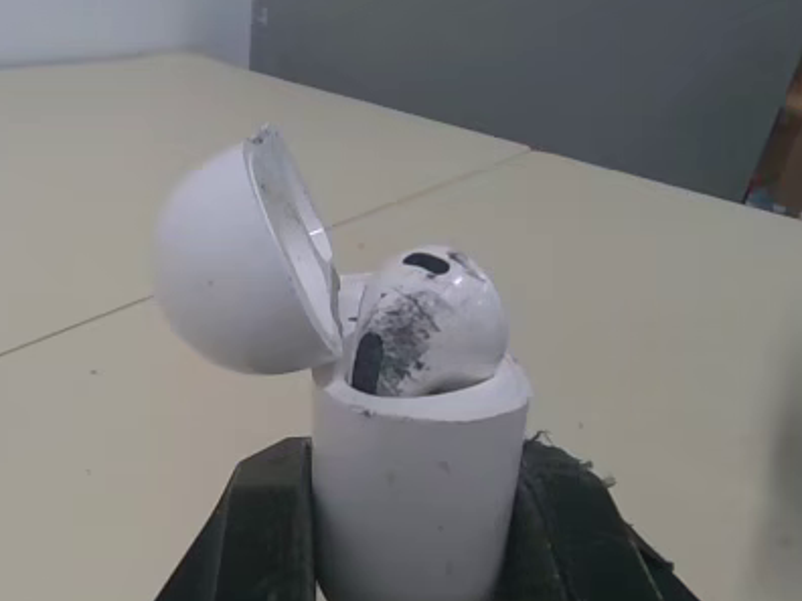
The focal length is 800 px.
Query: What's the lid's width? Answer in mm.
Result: 16 millimeters
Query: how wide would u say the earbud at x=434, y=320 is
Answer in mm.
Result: 14 millimeters
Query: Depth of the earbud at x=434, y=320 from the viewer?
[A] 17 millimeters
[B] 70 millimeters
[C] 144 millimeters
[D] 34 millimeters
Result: [B]
